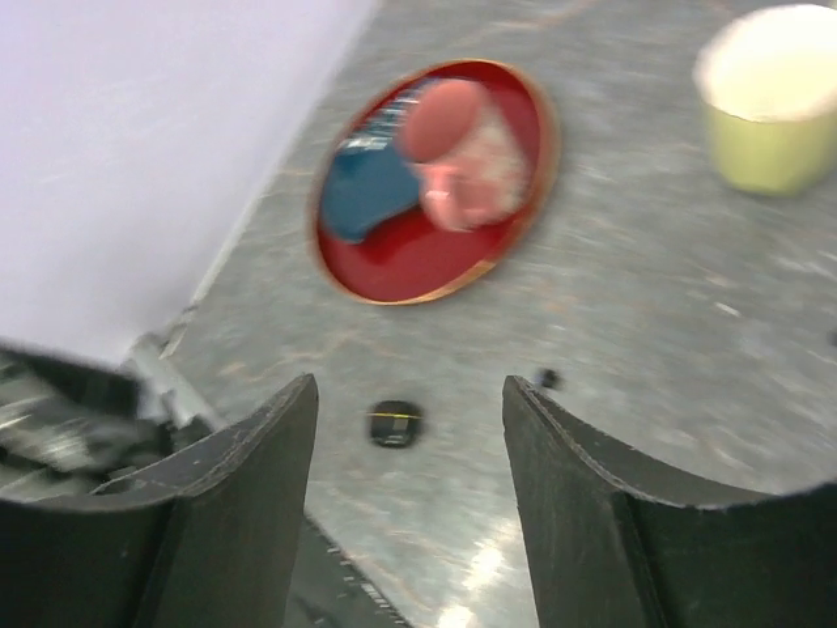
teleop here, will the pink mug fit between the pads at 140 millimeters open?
Yes
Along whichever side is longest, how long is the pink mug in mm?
Estimated 134 millimeters.
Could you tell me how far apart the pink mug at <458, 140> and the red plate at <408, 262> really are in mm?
I'd say 167 millimeters.
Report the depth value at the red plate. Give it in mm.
That's 552 millimeters.
